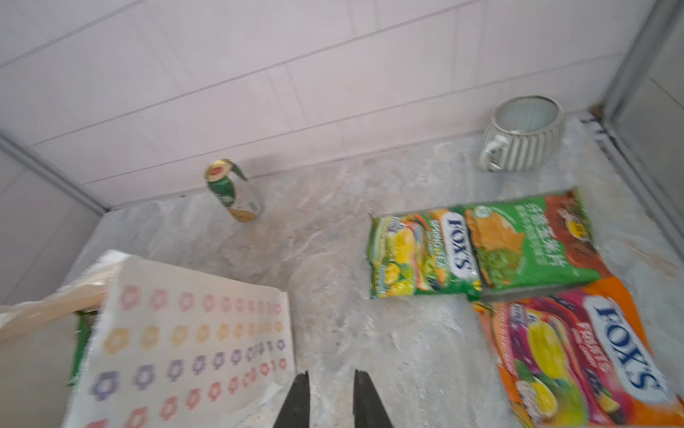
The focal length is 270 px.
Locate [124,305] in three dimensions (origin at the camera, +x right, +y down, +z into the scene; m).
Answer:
(-0.140, 0.055, 0.162)

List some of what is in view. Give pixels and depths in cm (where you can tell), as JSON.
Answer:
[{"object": "striped mug", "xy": [520, 133]}, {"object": "green chip packet", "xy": [532, 243], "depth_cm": 35.6}, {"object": "bag", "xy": [177, 341], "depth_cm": 19.4}, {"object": "green-and-gold can", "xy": [233, 191], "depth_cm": 48.8}]

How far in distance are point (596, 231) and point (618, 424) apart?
21.9 centimetres

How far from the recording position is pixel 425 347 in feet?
1.105

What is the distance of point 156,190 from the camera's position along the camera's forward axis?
2.345 ft

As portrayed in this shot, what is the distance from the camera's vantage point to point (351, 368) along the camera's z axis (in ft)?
1.126

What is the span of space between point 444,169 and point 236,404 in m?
0.456

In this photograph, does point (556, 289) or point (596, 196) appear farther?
point (596, 196)

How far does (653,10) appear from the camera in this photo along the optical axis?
1.320 feet

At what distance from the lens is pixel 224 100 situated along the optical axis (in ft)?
1.715

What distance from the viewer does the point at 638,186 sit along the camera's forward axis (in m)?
0.410

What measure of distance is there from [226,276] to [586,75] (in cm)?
68.6

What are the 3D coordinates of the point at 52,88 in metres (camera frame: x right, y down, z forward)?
(-0.559, -0.227, 0.513)

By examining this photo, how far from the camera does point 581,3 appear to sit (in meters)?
0.402

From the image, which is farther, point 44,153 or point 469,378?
point 44,153

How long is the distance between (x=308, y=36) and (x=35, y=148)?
0.705 meters

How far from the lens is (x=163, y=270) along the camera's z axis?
195mm

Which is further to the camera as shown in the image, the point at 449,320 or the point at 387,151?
the point at 387,151
